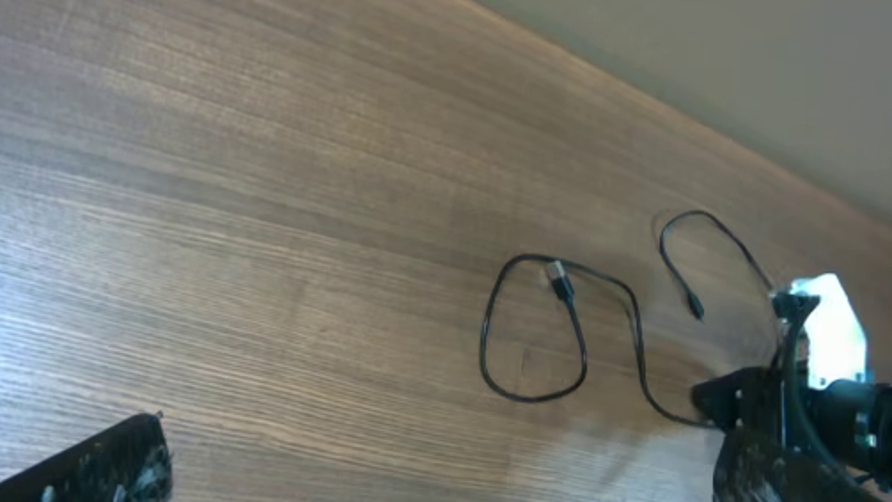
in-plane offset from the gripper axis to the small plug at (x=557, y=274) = 3.3 inches to the right, then 5.7 inches down
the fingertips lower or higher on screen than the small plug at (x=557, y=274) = lower
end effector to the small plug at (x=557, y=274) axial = 12.8 inches
